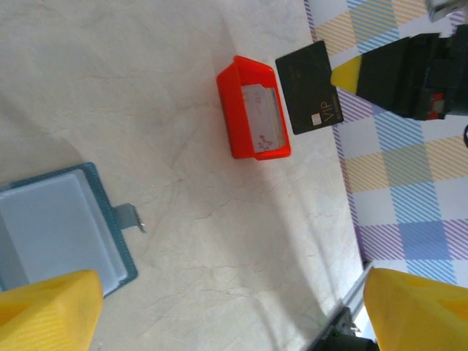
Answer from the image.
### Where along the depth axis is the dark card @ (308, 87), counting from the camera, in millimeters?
Approximately 300 millimeters.

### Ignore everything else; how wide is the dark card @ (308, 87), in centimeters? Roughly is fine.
Roughly 5 centimeters.

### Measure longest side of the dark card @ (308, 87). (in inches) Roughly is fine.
around 3 inches

